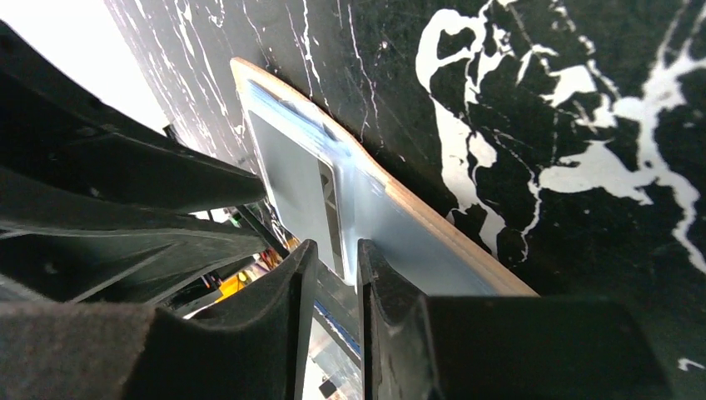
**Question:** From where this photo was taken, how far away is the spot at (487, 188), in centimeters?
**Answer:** Looks like 8.8 cm.

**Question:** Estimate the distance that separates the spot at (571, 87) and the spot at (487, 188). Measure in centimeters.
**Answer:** Approximately 3.3 cm.

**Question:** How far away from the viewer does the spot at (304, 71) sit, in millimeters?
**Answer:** It's roughly 131 mm from the lens.

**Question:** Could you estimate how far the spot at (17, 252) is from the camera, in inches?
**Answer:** That's 4.8 in.

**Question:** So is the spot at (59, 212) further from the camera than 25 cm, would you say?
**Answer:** No.

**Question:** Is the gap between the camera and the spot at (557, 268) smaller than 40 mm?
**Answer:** No.

